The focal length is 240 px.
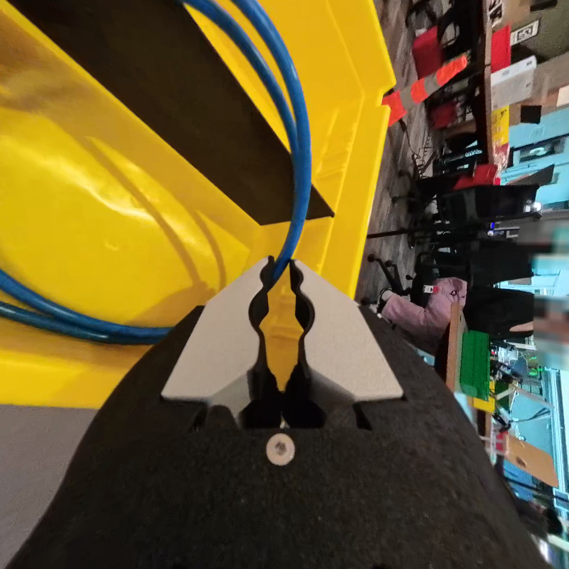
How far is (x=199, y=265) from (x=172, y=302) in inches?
1.29

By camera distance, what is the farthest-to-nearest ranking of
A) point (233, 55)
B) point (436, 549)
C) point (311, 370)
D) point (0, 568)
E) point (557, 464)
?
1. point (557, 464)
2. point (233, 55)
3. point (0, 568)
4. point (311, 370)
5. point (436, 549)

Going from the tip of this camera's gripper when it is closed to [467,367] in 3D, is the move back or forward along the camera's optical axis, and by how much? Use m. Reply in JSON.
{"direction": "forward", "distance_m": 1.023}

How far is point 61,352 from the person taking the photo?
96mm

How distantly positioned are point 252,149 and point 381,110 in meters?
0.133

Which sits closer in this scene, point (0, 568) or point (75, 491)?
point (75, 491)

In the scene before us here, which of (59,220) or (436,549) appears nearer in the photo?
(436,549)

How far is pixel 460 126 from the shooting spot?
4373 millimetres

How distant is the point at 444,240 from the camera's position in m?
2.917

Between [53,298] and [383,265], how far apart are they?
206.9 cm

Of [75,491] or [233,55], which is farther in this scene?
[233,55]

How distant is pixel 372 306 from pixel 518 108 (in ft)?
13.270

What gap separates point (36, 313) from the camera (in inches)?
4.39

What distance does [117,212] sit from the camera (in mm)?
141

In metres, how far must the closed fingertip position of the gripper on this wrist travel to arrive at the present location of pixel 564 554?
7.467

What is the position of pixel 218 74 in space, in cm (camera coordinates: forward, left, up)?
(11.1, 3.1, 9.8)

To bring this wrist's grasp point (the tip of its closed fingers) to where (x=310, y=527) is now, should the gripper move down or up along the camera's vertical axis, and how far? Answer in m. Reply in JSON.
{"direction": "down", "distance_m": 0.056}

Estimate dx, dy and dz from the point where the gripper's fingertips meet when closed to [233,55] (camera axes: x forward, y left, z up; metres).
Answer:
(0.047, 0.042, 0.176)

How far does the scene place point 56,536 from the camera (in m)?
0.042

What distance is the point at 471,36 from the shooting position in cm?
297.0

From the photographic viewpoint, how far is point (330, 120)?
0.235 meters

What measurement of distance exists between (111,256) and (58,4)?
11.2cm

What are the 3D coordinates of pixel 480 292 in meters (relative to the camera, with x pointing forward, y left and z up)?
(1.575, -1.293, -0.056)

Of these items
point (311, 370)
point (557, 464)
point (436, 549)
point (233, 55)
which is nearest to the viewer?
point (436, 549)

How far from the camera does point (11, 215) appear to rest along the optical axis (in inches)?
4.36

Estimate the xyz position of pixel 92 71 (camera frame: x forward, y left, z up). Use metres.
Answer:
(0.128, 0.103, 0.115)

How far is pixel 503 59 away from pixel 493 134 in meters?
0.548
